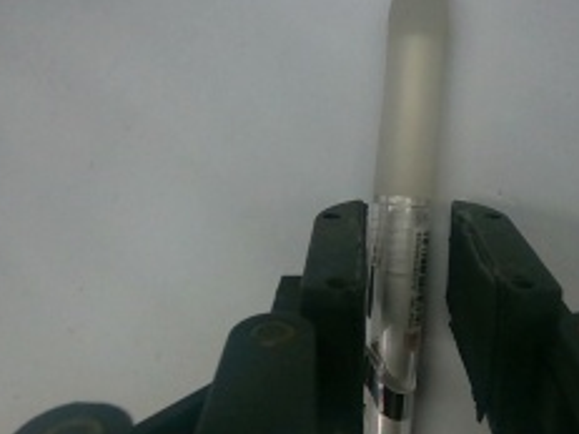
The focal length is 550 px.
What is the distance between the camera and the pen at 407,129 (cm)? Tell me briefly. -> Around 10.1 cm.
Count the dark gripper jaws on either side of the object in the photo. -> There are two dark gripper jaws.
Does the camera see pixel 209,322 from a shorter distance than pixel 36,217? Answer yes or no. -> Yes.
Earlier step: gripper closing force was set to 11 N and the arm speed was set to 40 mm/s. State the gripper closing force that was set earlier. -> 11 N
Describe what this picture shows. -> A pen with a clear barrel and a pale, frosted grip lies on a plain light surface between the dark jaws of an open gripper.
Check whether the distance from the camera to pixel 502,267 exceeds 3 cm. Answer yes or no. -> Yes.
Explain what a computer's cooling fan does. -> It moves air through the computer to carry heat away from its components.
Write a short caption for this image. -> A gripper poised around a pen on a pale surface.
